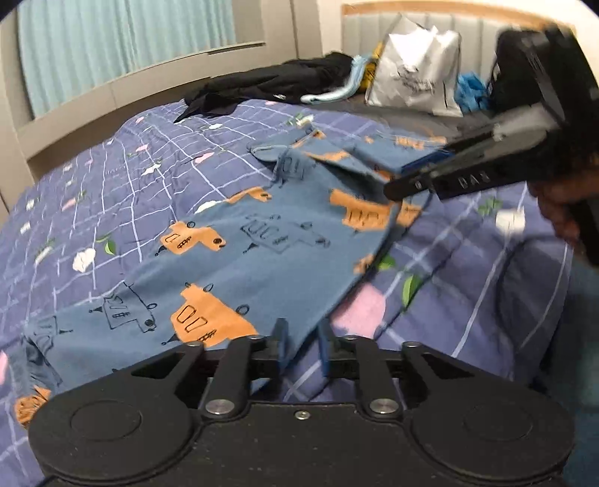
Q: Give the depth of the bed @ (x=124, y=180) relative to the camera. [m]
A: 0.488 meters.
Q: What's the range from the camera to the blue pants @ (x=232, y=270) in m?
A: 0.222 meters.
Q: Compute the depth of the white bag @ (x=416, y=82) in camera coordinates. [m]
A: 0.677 meters.
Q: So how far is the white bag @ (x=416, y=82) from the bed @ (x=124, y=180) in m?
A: 0.829 meters.
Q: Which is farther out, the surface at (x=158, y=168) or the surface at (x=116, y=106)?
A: The surface at (x=116, y=106).
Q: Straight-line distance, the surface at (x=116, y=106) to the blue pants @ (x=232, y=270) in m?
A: 1.761 meters.
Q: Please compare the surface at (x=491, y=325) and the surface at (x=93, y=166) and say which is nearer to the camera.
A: The surface at (x=491, y=325).
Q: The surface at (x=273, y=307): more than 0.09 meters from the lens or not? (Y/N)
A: Y.
